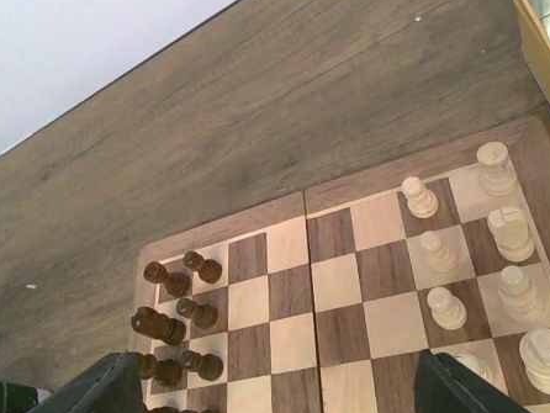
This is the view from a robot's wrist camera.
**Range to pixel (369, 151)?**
Roughly 340 millimetres.

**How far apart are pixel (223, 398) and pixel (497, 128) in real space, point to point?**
Around 219 millimetres.

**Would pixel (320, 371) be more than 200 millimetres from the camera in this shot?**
yes

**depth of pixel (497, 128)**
271 millimetres.

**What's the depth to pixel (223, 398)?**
It's 277 millimetres away.

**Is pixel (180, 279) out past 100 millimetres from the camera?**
yes

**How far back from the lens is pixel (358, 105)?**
It's roughly 365 millimetres from the lens.

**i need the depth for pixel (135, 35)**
It's roughly 571 millimetres from the lens.

